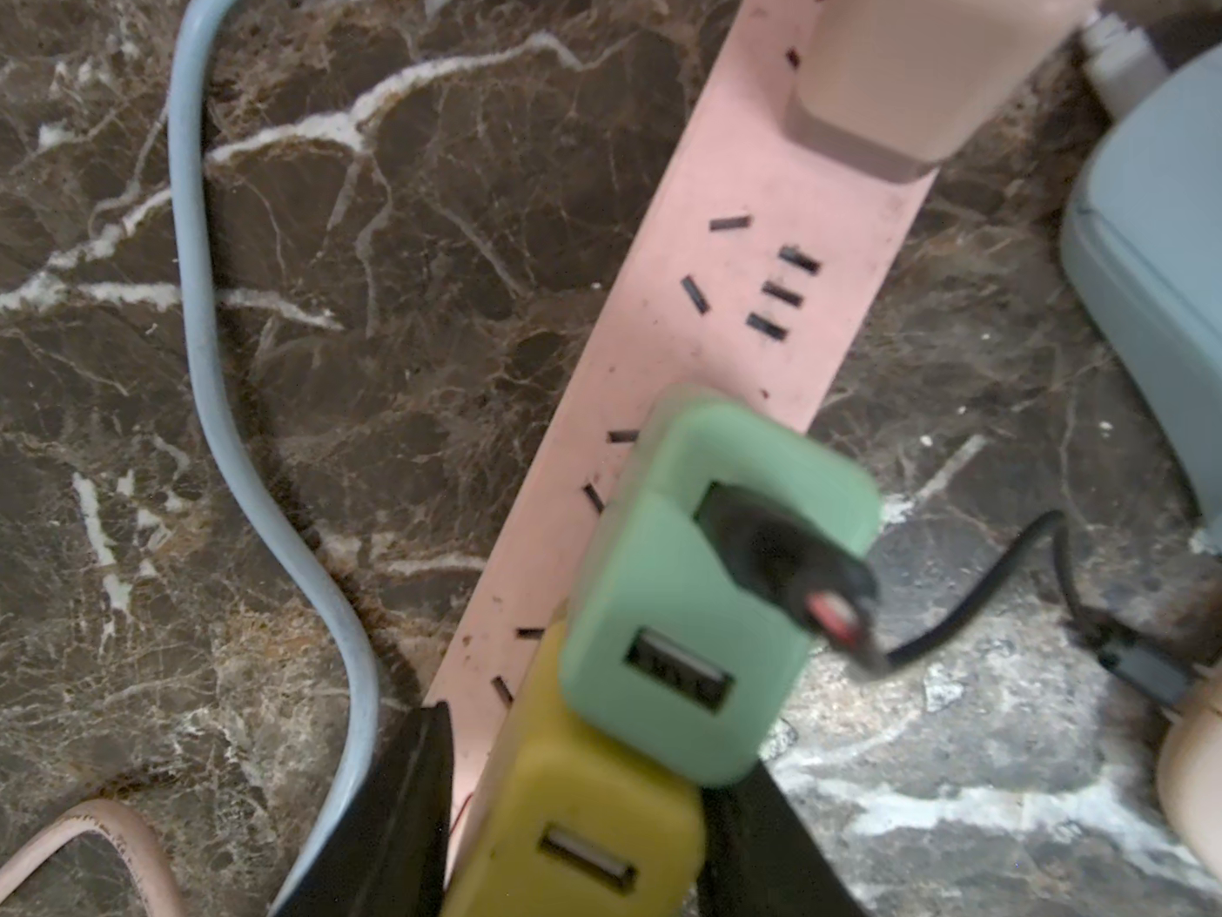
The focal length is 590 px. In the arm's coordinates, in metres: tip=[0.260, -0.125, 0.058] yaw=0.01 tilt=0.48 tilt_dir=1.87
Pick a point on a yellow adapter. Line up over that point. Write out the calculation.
Yellow adapter: pixel (575, 846)
Going straight down, the gripper lands at: (563, 739)
Gap right in the picture ≈ 0.005 m
Gap up in the picture ≈ 0.003 m
Picture right, in the arm's axes = (cos(yaw), sin(yaw)) = (cos(0.01), sin(0.01)) = (1.000, 0.010)
Picture up, in the arm's axes = (-sin(yaw), cos(yaw)) = (-0.010, 1.000)
Move = gap right × picture right + gap up × picture up = 0.005 × (1.000, 0.010) + 0.003 × (-0.010, 1.000) = (0.005, 0.003) m
Target = tip + move = (0.260, -0.125) + (0.005, 0.003) = (0.265, -0.122) m
Length of the move = √(0.005² + 0.003²) = 0.006 m
Already lined up (within 0.02 m)? 0.006 < 0.02, so yes
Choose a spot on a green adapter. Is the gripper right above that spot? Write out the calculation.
Green adapter: pixel (695, 573)
Going straight down, the gripper lands at: (563, 739)
Gap right in the picture ≈ 0.019 m
Gap up in the picture ≈ 0.034 m
Picture right, in the arm's axes = (cos(yaw), sin(yaw)) = (cos(0.01), sin(0.01)) = (1.000, 0.010)
Picture up, in the arm's axes = (-sin(yaw), cos(yaw)) = (-0.010, 1.000)
Move = gap right × picture right + gap up × picture up = 0.019 × (1.000, 0.010) + 0.034 × (-0.010, 1.000) = (0.019, 0.034) m
Target = tip + move = (0.260, -0.125) + (0.019, 0.034) = (0.279, -0.091) m
Length of the move = √(0.019² + 0.034²) = 0.039 m
Lined up (within 0.02 m)? 0.039 ≥ 0.02, so no
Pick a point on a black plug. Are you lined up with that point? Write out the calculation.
Black plug: pixel (775, 556)
Going straight down, the gripper lands at: (563, 739)
Gap right in the picture ≈ 0.026 m
Gap up in the picture ≈ 0.038 m
Picture right, in the arm's axes = (cos(yaw), sin(yaw)) = (cos(0.01), sin(0.01)) = (1.000, 0.010)
Picture up, in the arm's axes = (-sin(yaw), cos(yaw)) = (-0.010, 1.000)
Move = gap right × picture right + gap up × picture up = 0.026 × (1.000, 0.010) + 0.038 × (-0.010, 1.000) = (0.026, 0.038) m
Target = tip + move = (0.260, -0.125) + (0.026, 0.038) = (0.286, -0.087) m
Length of the move = √(0.026² + 0.038²) = 0.046 m
Lined up (within 0.02 m)? 0.046 ≥ 0.02, so no
